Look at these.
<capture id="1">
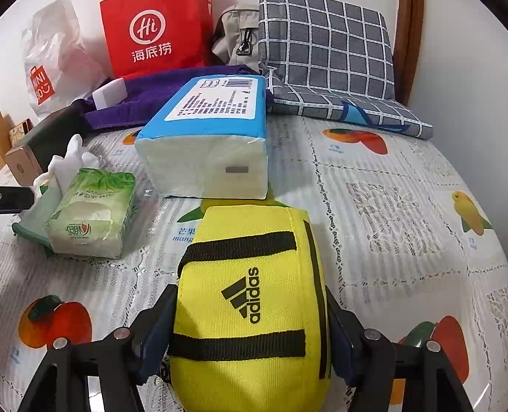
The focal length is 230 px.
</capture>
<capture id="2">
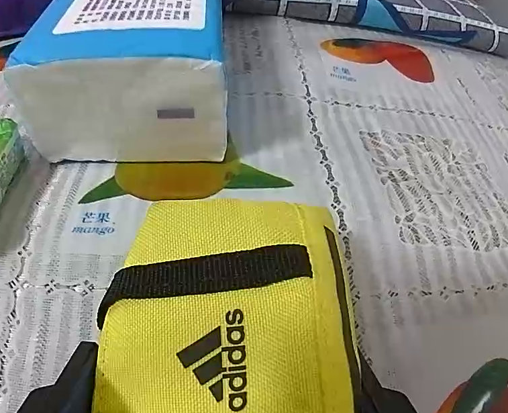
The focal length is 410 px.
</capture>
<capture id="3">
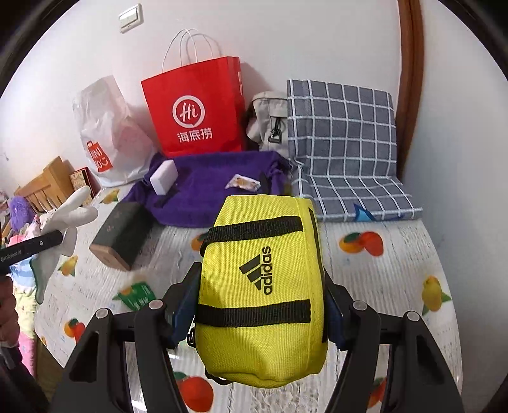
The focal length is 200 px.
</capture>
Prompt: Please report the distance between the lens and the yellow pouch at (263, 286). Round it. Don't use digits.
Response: Nine centimetres.

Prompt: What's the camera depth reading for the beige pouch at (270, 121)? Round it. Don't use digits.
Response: Forty-three centimetres.

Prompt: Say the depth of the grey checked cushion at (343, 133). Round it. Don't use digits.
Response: Thirty-six centimetres.

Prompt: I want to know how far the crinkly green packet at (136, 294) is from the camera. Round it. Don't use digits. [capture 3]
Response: Twenty-four centimetres.

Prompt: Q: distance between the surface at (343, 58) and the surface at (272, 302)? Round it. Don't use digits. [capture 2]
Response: Twenty-one centimetres.

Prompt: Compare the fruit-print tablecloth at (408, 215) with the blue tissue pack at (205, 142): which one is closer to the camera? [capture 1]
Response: The blue tissue pack.

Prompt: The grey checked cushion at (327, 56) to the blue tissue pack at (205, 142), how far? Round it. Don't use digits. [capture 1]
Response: Thirty-five centimetres.

